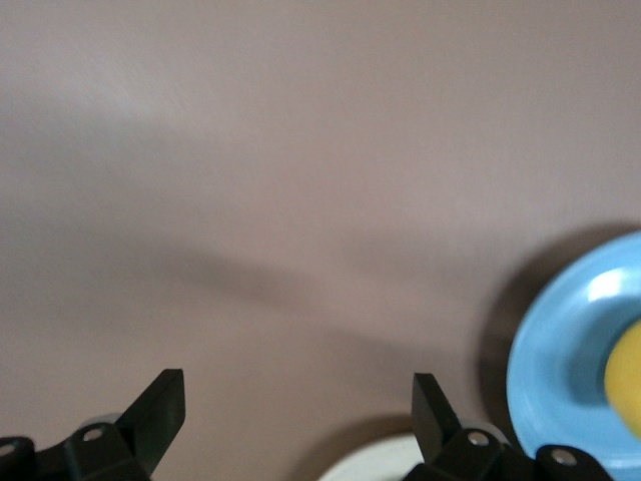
In this image, the blue plate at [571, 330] sits on the gripper's right.
Along the tool axis, the blue plate sits beyond the tool tip by 8.7cm.
